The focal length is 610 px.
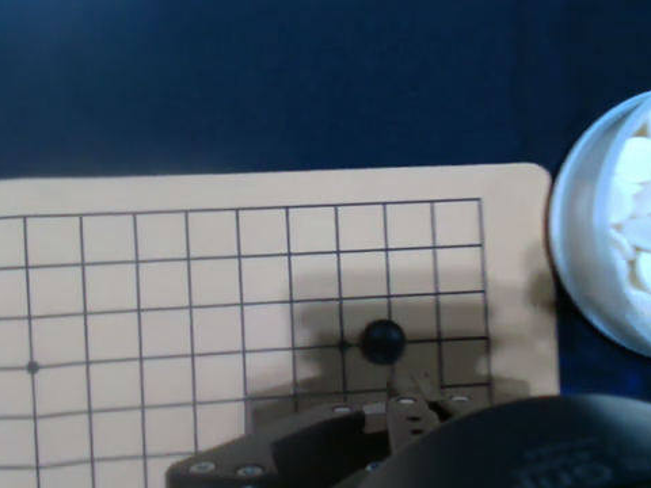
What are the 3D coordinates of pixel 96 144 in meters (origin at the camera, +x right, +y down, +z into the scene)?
(-0.106, -0.046, 0.284)

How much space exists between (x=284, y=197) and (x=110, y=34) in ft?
0.363

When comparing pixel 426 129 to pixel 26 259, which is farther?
pixel 426 129

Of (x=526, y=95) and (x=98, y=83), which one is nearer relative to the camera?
(x=98, y=83)

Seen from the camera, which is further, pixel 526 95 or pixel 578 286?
pixel 526 95

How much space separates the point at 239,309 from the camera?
289 millimetres

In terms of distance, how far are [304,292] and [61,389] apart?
120mm

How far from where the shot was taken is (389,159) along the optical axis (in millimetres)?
300

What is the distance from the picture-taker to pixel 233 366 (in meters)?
0.288

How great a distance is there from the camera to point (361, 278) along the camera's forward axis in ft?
0.972

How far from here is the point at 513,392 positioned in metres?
0.304

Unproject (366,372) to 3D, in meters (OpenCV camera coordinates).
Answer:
(0.020, 0.062, 0.296)

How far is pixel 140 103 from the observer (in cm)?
28.6

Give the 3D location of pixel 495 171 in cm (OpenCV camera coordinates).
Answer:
(8.4, -3.6, 30.5)

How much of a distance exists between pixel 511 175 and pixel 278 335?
139 millimetres

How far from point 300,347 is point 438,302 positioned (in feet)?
0.232

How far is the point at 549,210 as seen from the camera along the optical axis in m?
0.307

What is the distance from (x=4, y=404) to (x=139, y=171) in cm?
12.2

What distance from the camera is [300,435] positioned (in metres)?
0.123

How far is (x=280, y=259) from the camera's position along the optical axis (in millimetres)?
292

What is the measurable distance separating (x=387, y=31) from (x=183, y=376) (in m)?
0.192
